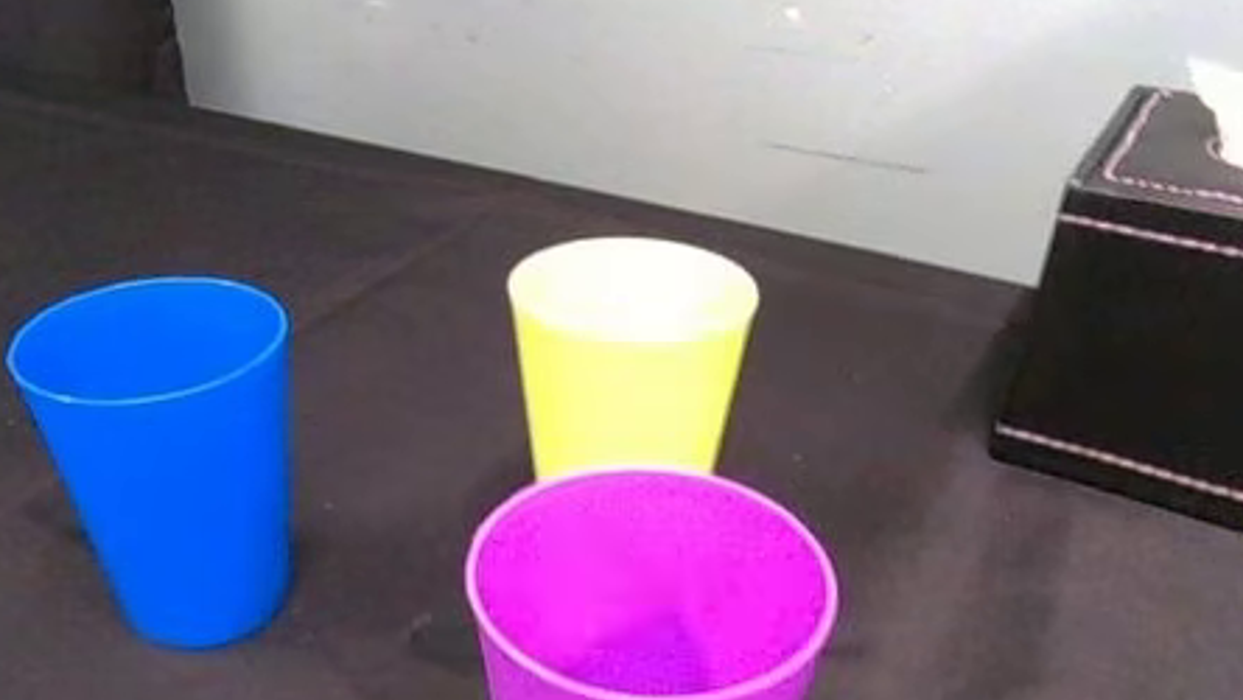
> I'd like to know the width of the blue cup seen at [200, 497]. [centimeters] Roughly is fine.
6 cm.
> The blue cup seen at [200, 497], length end to end, in centimeters? Roughly is fine.
9 cm.
